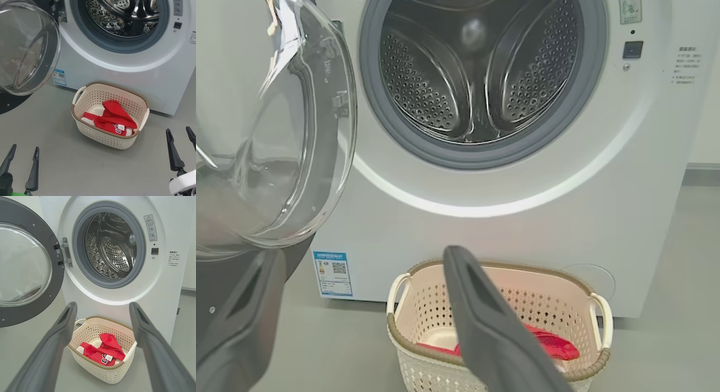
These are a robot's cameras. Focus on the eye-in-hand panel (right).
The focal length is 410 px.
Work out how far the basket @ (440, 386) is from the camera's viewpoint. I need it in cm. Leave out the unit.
56.3

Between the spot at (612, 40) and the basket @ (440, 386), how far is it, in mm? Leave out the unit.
526

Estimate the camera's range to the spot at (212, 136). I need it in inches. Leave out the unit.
11.9

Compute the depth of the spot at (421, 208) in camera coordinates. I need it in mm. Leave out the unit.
705

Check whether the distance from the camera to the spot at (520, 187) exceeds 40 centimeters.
Yes

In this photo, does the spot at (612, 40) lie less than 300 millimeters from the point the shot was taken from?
No

